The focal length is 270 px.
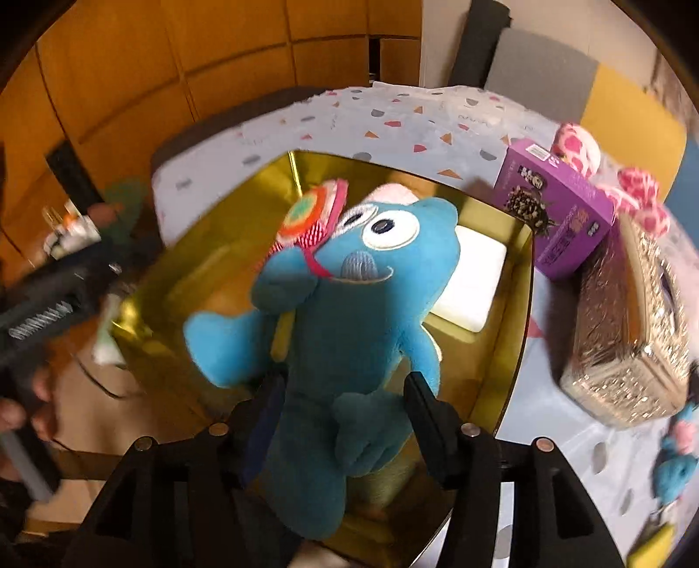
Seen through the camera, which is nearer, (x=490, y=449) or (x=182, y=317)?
(x=490, y=449)

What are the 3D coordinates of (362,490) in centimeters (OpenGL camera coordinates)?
(1.2, -12.1, -14.5)

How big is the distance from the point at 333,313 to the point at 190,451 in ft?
0.275

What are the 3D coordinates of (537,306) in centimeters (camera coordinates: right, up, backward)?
(18.2, -0.2, -20.4)

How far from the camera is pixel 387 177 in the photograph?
24.1cm

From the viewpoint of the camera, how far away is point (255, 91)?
2.105 ft

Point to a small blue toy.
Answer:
(675,472)

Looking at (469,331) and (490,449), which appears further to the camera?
(469,331)

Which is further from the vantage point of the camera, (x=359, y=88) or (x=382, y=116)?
(x=359, y=88)

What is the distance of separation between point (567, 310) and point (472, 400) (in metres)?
0.148

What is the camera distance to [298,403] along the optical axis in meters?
0.117

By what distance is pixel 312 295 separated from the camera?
127 millimetres

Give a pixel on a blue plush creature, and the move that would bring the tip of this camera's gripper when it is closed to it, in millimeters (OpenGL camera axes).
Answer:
[350,306], offset (2, 36, 7)

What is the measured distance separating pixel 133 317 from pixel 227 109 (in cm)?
71.9

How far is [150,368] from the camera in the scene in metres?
0.186

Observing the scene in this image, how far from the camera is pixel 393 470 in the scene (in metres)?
0.150

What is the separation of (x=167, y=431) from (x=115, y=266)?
137 millimetres

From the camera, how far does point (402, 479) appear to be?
147 mm

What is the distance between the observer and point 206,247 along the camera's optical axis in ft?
0.780
